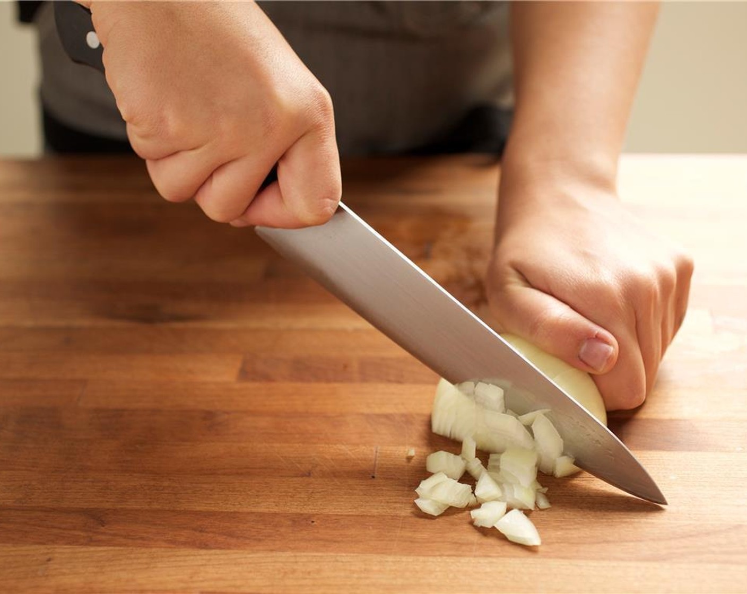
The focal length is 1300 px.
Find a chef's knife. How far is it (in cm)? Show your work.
Location: (450, 334)
Edge pixels: (258, 227), (665, 499)
Size in pixels = √((665 − 258)² + (499 − 227)²) = 490 px
Physical size ≈ 19.5 cm
Distance from the camera = focal length × physical size ÷ size in pixels = 1300 × 19.5 ÷ 490 = 51.7 cm
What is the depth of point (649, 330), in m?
0.541
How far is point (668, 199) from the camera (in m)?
0.711
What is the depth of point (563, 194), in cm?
59.3
